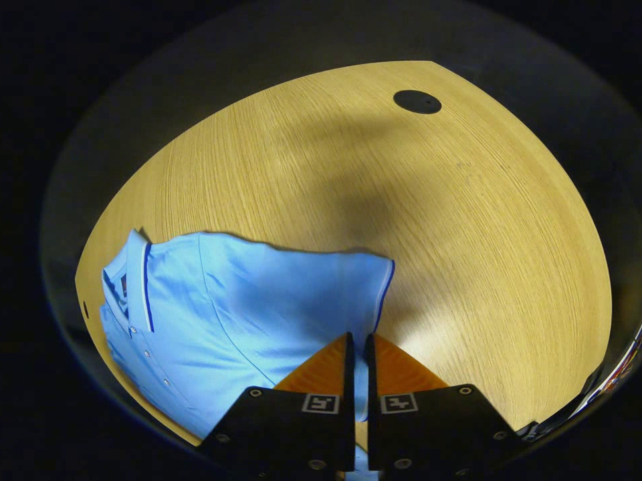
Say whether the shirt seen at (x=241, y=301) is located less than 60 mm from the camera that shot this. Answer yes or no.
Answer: No.
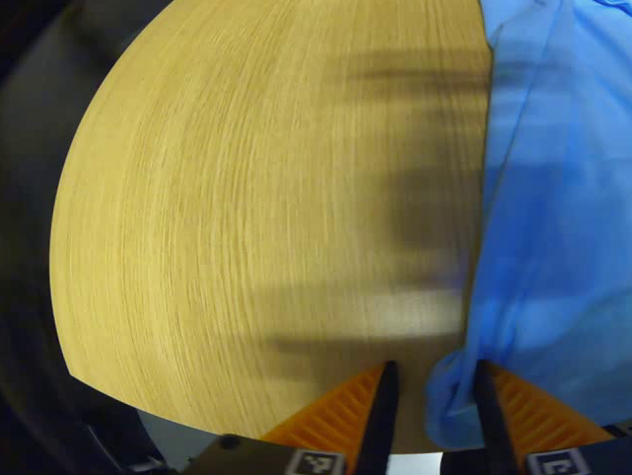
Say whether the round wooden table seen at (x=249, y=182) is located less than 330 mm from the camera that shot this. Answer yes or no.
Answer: Yes.
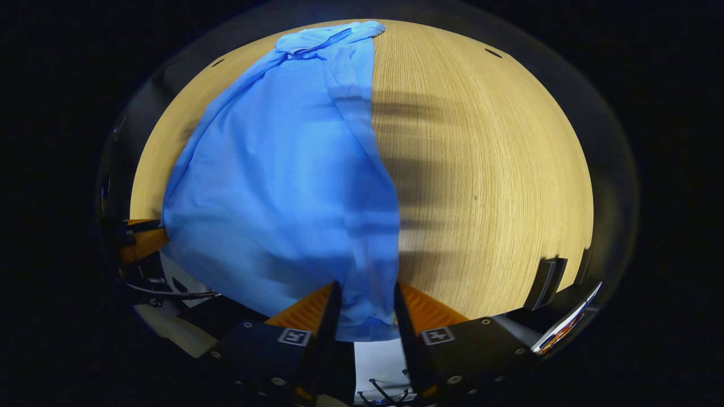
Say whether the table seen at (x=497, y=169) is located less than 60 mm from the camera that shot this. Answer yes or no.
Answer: No.
